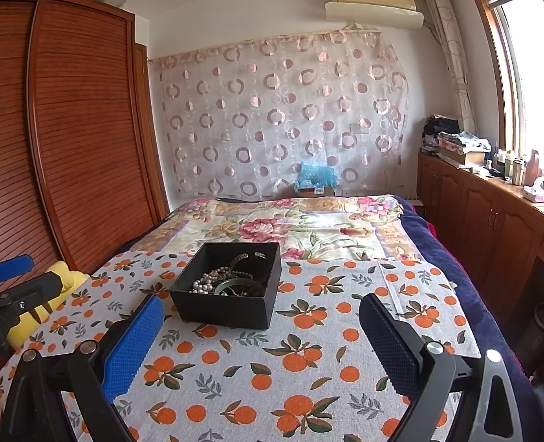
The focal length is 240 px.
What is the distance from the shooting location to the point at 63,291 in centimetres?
50.0

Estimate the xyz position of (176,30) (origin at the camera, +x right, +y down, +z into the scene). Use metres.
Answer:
(-0.908, -1.900, 1.695)

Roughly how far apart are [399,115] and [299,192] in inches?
45.40

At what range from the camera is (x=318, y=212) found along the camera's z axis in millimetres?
1344

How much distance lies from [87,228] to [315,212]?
118.2cm

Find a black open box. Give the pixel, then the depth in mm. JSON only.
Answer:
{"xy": [224, 310], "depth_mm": 276}

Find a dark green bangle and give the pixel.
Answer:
(233, 283)

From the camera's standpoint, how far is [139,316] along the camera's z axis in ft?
0.27

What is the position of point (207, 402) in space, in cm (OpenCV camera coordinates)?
(-6.3, 18.5, 18.8)

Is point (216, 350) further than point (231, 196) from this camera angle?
No

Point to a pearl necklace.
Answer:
(204, 282)

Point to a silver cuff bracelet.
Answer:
[241,258]

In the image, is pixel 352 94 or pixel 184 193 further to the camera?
pixel 184 193

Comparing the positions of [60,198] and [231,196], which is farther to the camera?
[231,196]

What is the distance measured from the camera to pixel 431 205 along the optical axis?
5.593 feet

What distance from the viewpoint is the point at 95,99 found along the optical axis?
83.3 cm

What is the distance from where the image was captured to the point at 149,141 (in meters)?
2.02

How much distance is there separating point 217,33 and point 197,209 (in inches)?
66.88

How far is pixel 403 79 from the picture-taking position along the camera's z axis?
1.63 meters

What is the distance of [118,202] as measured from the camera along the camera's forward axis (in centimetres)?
108.1

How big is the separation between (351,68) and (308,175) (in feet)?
3.44
